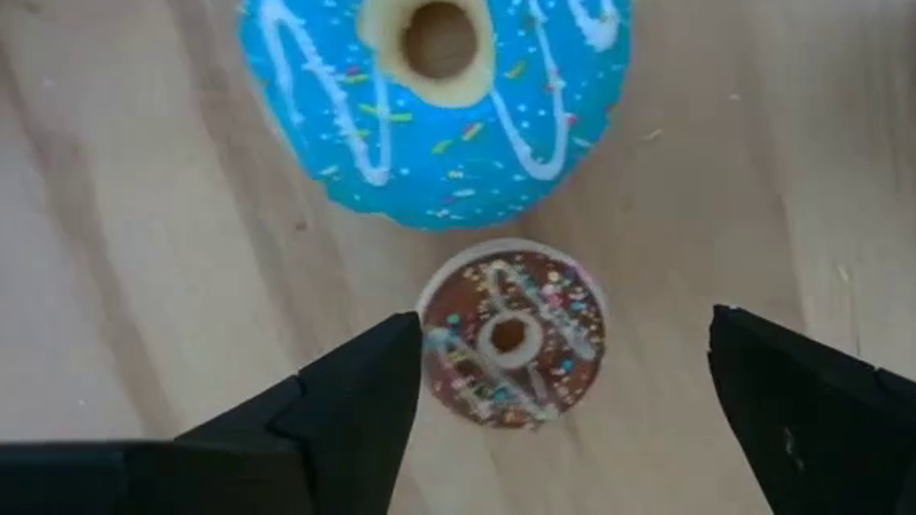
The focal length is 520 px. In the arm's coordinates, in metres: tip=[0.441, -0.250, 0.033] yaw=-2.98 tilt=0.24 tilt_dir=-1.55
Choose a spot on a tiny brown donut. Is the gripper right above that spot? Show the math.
Tiny brown donut: at (512, 335)
Where the gripper would land: (551, 297)
Error right in the picture ≈ -0.010 m
Error up in the picture ≈ -0.010 m
Picture right, in the arm's axes = (cos(yaw), sin(yaw)) = (cos(-2.98), sin(-2.98)) = (-0.987, -0.161)
Picture up, in the arm's axes = (-sin(yaw), cos(yaw)) = (0.161, -0.987)
Move = error right · picture right + error up · picture up = -0.010 · (-0.987, -0.161) + (-0.010) · (0.161, -0.987) = (0.008, 0.011) m
New position = tip + move = (0.441, -0.250) + (0.008, 0.011) = (0.449, -0.239) m
Length of the move = √(0.008² + 0.011²) = 0.014 m
Lined up (within 0.02 m)? 0.014 < 0.02, so yes
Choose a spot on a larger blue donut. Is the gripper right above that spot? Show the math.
Larger blue donut: at (437, 71)
Where the gripper would land: (551, 297)
Error right in the picture ≈ -0.027 m
Error up in the picture ≈ 0.054 m
Picture right, in the arm's axes = (cos(yaw), sin(yaw)) = (cos(-2.98), sin(-2.98)) = (-0.987, -0.161)
Picture up, in the arm's axes = (-sin(yaw), cos(yaw)) = (0.161, -0.987)
Move = error right · picture right + error up · picture up = -0.027 · (-0.987, -0.161) + 0.054 · (0.161, -0.987) = (0.035, -0.049) m
New position = tip + move = (0.441, -0.250) + (0.035, -0.049) = (0.476, -0.299) m
Length of the move = √(0.035² + (-0.049)²) = 0.060 m
Lined up (within 0.02 m)? 0.060 ≥ 0.02, so no
